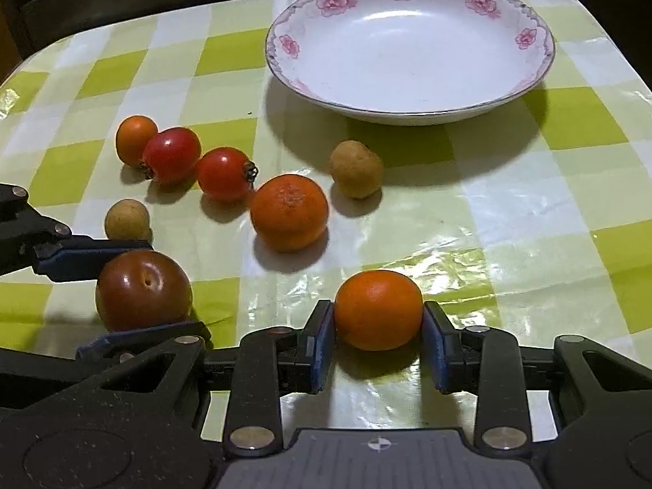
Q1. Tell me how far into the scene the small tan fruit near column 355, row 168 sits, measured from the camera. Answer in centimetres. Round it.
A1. 20 centimetres.

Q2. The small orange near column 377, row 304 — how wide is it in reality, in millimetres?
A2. 29 millimetres.

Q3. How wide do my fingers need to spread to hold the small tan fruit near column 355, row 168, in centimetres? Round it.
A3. 2 centimetres.

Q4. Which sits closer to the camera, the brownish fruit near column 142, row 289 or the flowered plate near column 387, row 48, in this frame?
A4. The brownish fruit.

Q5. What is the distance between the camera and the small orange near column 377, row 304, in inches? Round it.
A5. 5 inches.

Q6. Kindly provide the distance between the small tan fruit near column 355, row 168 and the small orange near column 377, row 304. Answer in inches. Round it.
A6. 3 inches.

